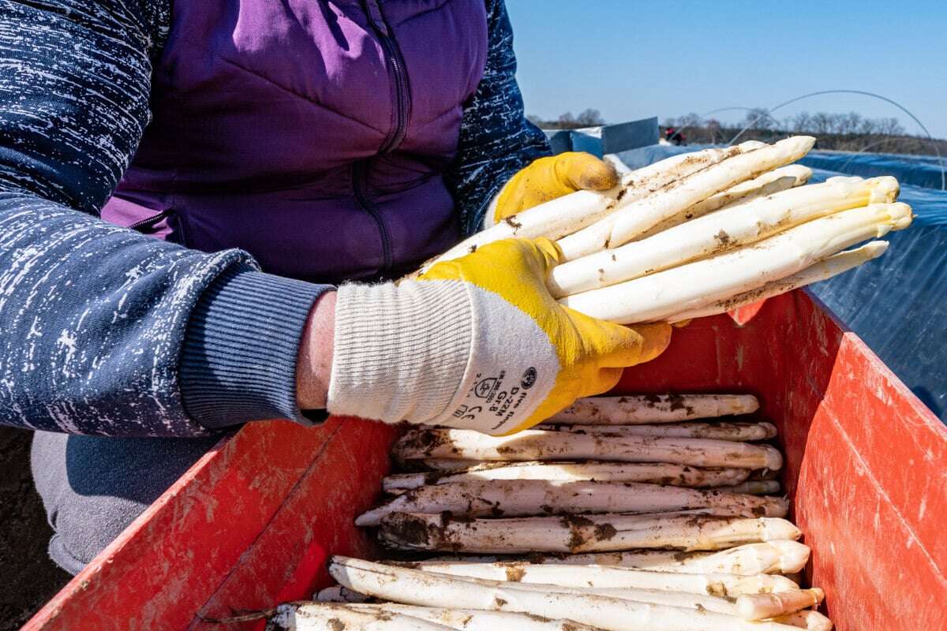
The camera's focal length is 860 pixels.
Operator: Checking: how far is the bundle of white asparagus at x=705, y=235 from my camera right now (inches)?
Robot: approximately 17.0 inches
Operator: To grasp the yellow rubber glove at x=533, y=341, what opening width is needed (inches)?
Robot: approximately 3.9 inches
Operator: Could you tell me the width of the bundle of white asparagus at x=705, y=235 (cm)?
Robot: approximately 8.2 centimetres
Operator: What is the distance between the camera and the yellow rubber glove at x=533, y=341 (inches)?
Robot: approximately 15.4 inches
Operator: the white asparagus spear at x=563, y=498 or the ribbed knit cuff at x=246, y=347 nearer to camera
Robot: the ribbed knit cuff
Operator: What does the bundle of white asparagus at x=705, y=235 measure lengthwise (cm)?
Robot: approximately 24.9 centimetres
